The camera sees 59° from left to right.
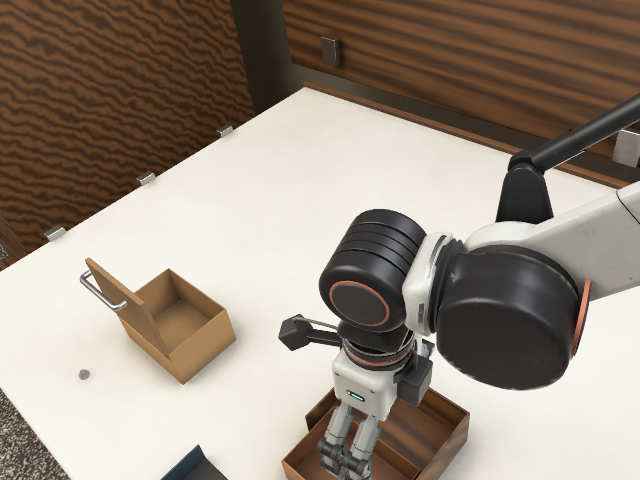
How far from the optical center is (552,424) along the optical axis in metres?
0.880

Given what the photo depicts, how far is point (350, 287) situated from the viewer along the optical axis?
40.2 centimetres

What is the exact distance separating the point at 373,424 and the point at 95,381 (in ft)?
2.337

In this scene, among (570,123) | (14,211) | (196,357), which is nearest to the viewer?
(196,357)

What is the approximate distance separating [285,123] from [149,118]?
675mm

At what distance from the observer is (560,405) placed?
2.958ft

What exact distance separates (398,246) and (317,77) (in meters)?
2.217

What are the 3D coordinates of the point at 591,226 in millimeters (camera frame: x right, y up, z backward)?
(166, 8, -346)

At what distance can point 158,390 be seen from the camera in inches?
39.94

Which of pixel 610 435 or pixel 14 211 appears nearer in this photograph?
pixel 610 435

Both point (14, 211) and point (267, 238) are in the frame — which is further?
point (14, 211)

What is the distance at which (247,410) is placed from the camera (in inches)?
37.89

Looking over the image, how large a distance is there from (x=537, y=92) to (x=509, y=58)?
11.2 centimetres

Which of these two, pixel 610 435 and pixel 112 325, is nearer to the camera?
pixel 610 435

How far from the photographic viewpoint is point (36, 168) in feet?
6.036

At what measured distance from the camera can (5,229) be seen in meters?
1.973

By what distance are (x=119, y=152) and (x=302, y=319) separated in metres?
1.725

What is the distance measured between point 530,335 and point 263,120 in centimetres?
144.3

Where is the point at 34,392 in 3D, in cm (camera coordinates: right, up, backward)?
(-52.7, -28.2, -104.4)

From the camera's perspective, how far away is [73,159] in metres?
1.922

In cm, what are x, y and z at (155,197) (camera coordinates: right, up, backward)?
(-42.6, 11.0, -146.3)

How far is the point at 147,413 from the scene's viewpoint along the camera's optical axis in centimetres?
98.1

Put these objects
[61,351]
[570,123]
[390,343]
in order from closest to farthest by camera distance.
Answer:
[390,343], [61,351], [570,123]
